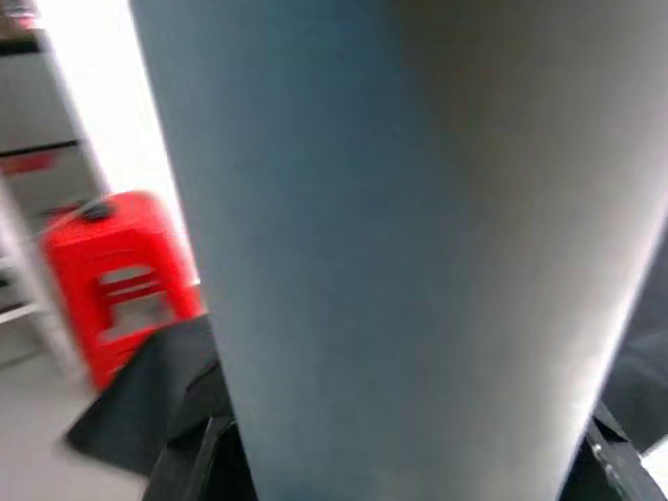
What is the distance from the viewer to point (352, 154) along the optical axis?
37mm

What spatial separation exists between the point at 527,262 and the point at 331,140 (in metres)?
0.022

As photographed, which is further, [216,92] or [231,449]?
[231,449]

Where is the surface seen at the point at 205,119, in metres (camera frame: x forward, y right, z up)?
(0.042, -0.013, 0.013)

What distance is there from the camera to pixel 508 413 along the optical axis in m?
0.051

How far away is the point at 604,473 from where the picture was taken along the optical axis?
59mm

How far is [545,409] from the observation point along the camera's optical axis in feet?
0.172

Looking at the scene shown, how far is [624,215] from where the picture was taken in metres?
0.041

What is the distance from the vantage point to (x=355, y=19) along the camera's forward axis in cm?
3.3

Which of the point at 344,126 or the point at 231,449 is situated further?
the point at 231,449

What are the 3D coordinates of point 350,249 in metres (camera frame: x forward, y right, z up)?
(0.041, 0.001, 0.000)

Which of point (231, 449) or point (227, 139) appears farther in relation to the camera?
point (231, 449)

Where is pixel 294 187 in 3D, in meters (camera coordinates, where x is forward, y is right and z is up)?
(0.040, -0.004, 0.006)

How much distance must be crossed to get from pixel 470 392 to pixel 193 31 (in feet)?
0.154

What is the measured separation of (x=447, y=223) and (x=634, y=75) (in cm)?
2.0

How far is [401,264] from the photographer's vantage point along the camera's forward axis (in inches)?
1.61

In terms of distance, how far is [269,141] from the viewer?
39 millimetres

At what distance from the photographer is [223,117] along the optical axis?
0.132ft

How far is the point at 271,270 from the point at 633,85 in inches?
1.46

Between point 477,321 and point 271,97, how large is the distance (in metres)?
0.030

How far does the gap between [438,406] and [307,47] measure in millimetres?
41
